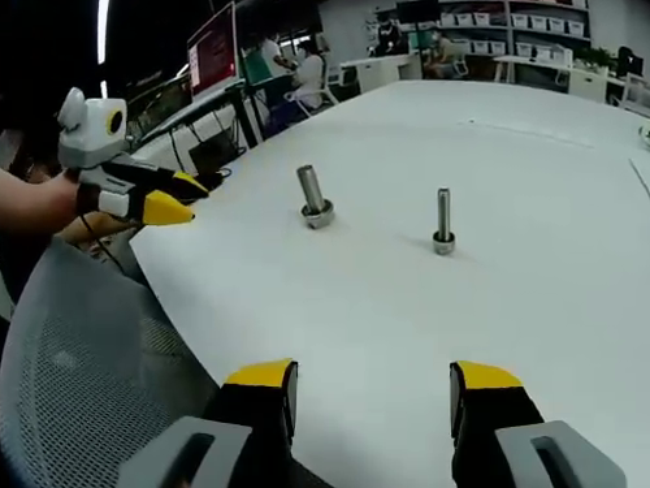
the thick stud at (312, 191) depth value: 294 mm
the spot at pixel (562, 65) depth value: 1583 mm
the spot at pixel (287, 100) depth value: 2293 mm
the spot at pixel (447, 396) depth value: 136 mm
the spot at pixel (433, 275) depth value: 212 mm
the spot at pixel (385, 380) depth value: 159 mm
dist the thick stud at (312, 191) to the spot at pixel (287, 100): 2392 mm
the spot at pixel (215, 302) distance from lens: 264 mm
